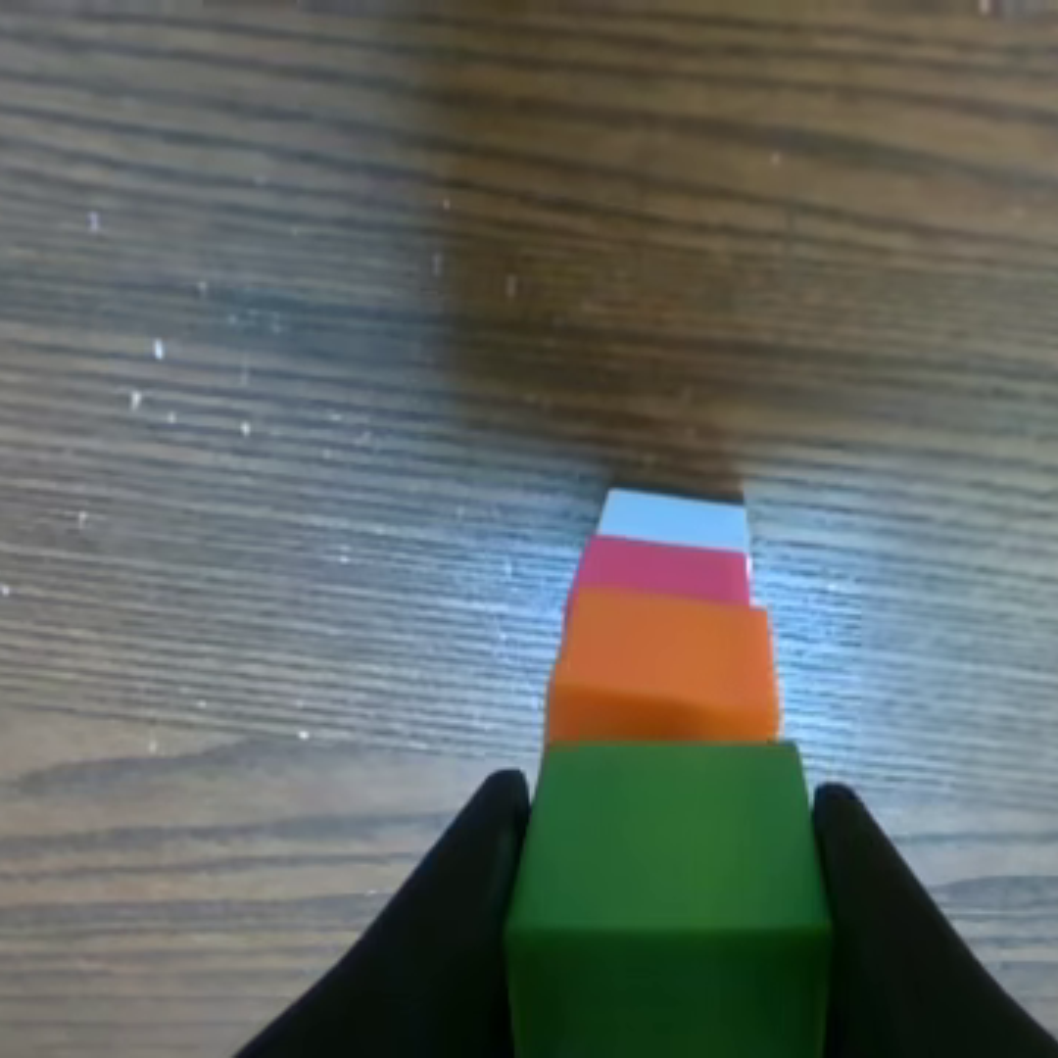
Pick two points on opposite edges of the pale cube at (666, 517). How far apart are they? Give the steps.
Physical span ~ 2.5 cm
Edge pixels: (605, 511), (748, 527)
Span in pixels = sqrt((748 - 605)**2 + (527 - 511)**2) = 144 px
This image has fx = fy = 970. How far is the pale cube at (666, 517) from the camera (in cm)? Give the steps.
Distance from the camera = focal length * physical span / span in pixels = 970 * 2.5 / 144 = 16.8 cm
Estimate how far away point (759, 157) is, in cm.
15.7
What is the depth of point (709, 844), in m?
0.080
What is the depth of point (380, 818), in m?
0.204
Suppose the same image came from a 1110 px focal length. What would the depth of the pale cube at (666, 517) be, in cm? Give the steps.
Distance from the camera = focal length * physical span / span in pixels = 1110 * 2.5 / 144 = 19.3 cm
